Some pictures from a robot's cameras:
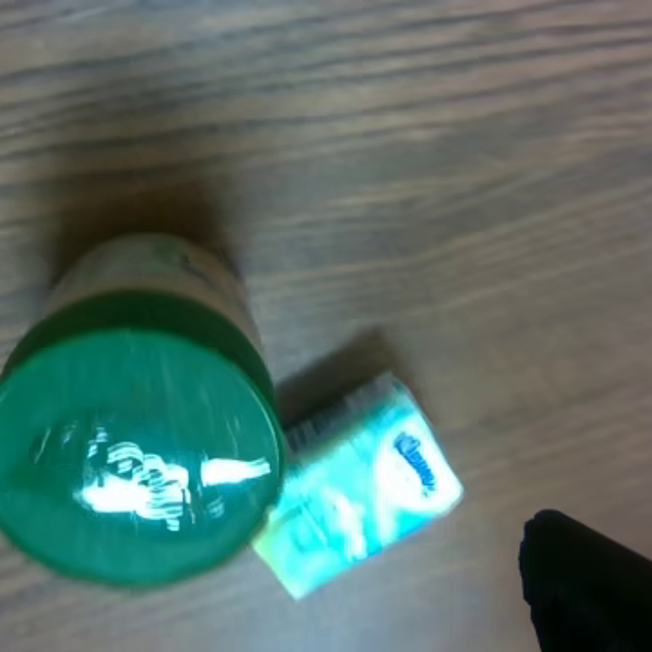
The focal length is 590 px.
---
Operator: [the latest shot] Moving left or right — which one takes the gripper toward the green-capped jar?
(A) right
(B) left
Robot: B
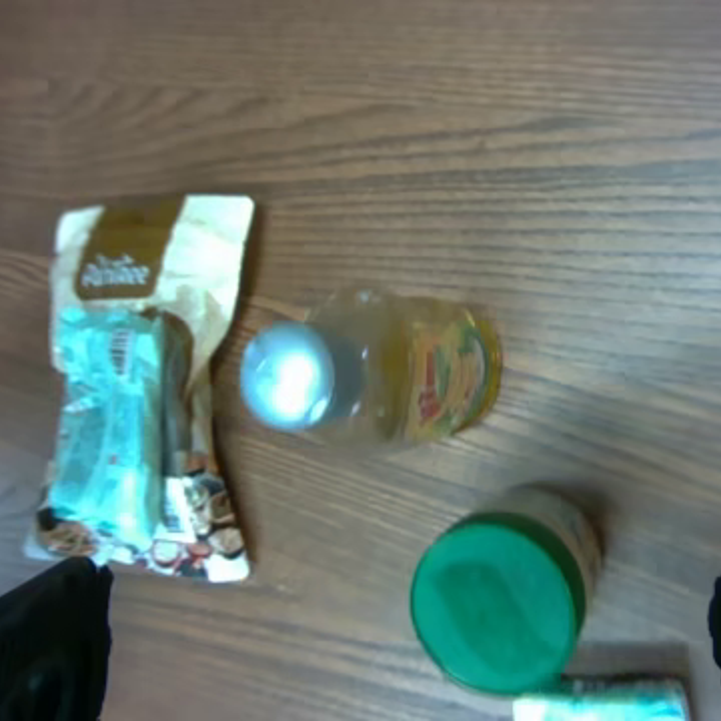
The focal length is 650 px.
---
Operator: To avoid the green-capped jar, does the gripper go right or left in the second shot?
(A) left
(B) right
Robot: A
